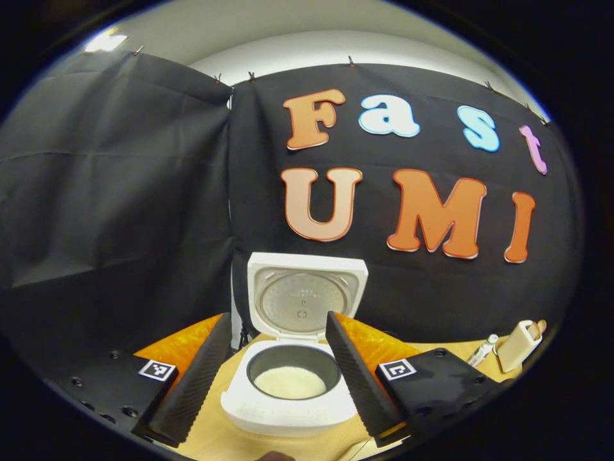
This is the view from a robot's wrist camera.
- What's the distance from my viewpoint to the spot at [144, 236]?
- 54.7 cm
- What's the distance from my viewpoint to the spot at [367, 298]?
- 74.2 cm
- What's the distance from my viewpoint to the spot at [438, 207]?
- 60.0 cm
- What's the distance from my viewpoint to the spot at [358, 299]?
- 38.7 cm
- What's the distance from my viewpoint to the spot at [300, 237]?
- 85.2 cm
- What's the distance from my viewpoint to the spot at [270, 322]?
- 42.0 cm
